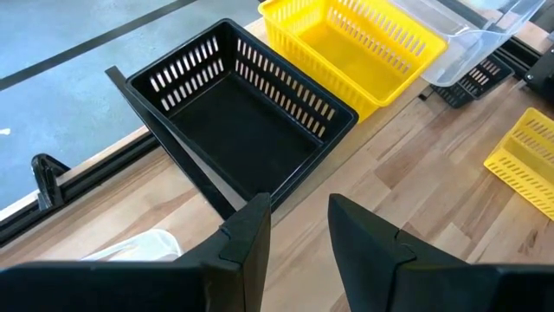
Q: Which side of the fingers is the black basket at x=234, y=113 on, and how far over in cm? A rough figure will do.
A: My estimate is 6cm left.
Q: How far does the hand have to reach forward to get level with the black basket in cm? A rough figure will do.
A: Still 18cm.
